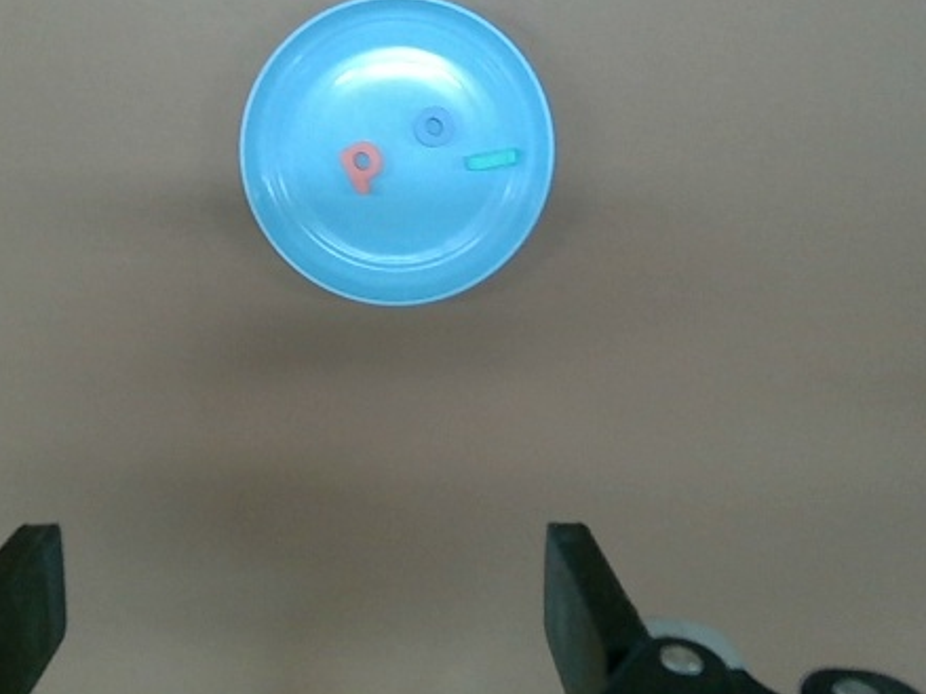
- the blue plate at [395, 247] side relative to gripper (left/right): right
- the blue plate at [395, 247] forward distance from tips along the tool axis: 0.383 meters
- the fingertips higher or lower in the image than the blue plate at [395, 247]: lower
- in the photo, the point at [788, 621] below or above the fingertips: below
